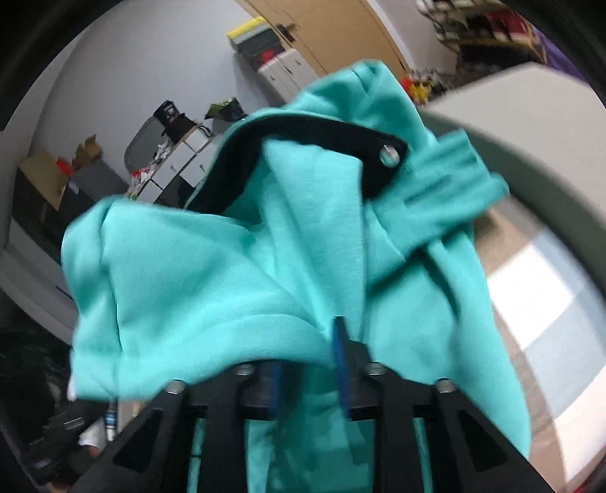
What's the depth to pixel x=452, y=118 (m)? 0.175 m
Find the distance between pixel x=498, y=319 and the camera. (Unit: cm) 11.3 cm
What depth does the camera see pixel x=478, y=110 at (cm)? 16.2 cm
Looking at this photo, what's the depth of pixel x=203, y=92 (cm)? 126.8 cm
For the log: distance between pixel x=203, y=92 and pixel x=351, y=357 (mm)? 1944 mm
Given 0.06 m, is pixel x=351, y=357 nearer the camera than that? no
